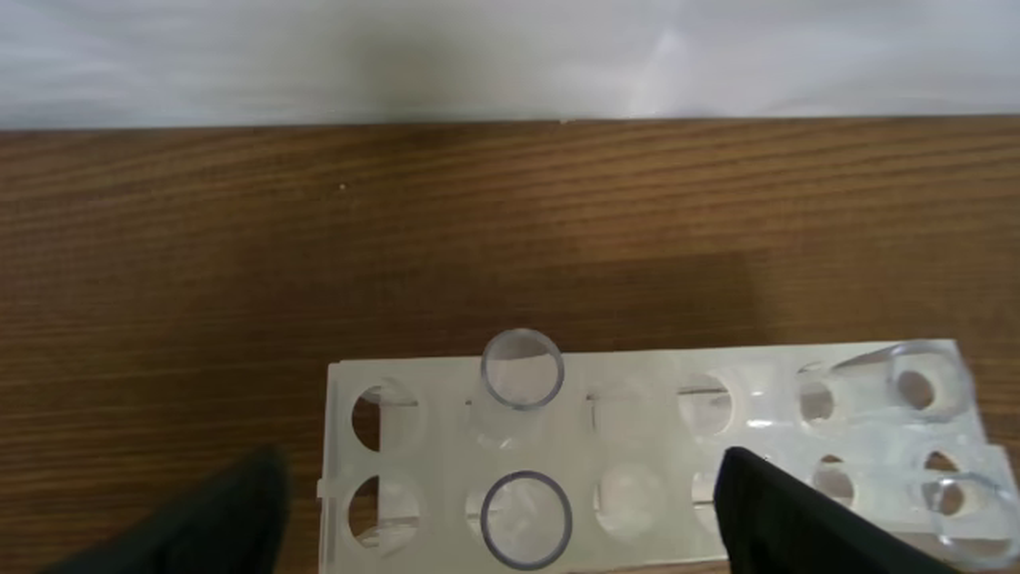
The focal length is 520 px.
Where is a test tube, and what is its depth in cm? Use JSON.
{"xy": [501, 401], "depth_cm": 13.5}
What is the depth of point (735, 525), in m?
0.08
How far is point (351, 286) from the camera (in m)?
0.24
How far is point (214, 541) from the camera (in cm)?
7.8
